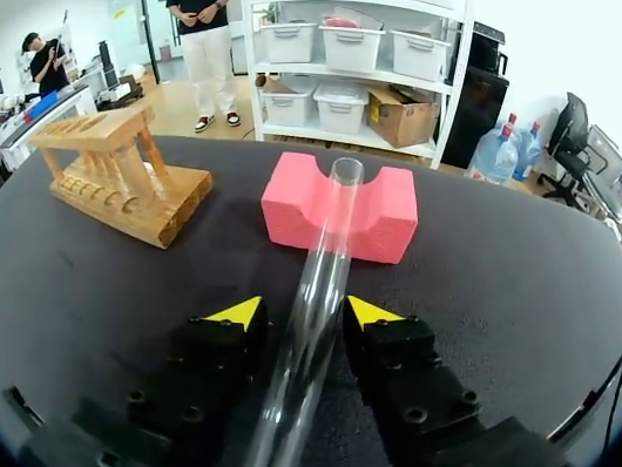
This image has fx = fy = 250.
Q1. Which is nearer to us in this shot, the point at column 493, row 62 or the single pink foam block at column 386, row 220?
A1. single pink foam block at column 386, row 220

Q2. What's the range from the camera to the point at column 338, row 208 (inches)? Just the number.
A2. 5.3

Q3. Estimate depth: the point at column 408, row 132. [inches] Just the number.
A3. 48.3

